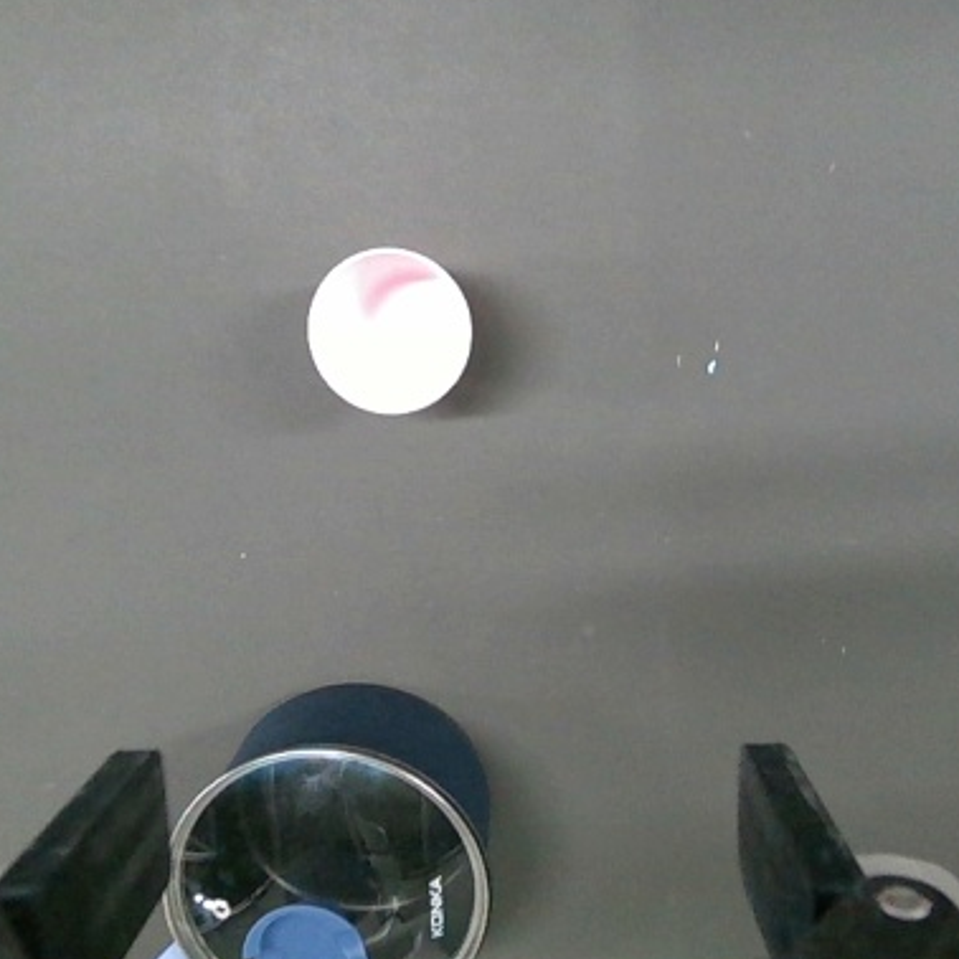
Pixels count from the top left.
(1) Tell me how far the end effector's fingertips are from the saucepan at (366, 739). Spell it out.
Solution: thirty-eight centimetres
